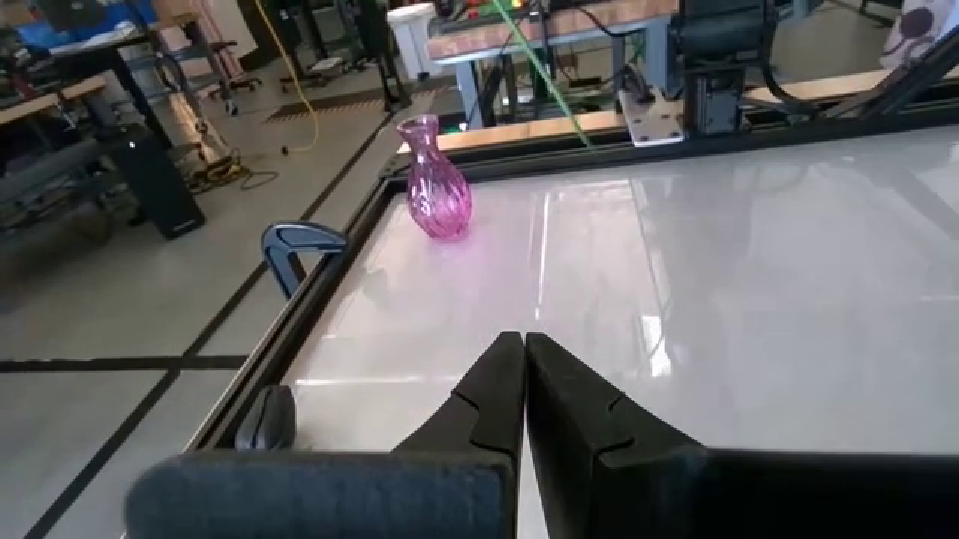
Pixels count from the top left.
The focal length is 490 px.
Query: do i go right to grab the vase? Yes or no?
Result: No
Query: The vase — depth?
Result: 17.5 inches
